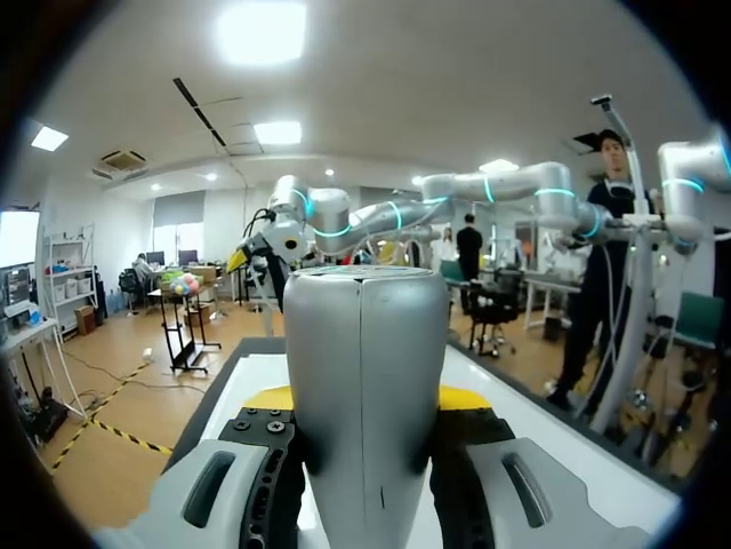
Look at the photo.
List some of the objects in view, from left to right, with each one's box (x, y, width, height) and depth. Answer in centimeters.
black wheeled stand: [151, 291, 71, 83]; 179.9 cm
computer monitor: [178, 250, 21, 16]; 402.1 cm
cardboard box: [183, 303, 31, 24]; 299.1 cm
cardboard box: [188, 266, 28, 18]; 214.6 cm
green chair: [440, 261, 26, 23]; 255.6 cm
black office chair: [469, 268, 54, 90]; 222.9 cm
white desk: [524, 272, 56, 59]; 257.6 cm

